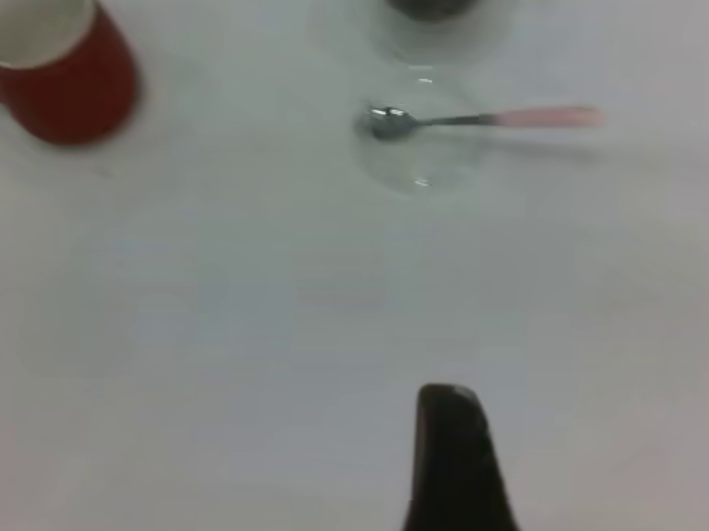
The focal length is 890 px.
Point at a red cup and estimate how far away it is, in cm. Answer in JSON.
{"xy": [54, 56], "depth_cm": 52.9}
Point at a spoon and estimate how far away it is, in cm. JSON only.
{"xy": [387, 123], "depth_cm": 56.5}
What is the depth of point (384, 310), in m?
0.51
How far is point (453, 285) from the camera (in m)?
0.51
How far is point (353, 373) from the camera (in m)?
0.49
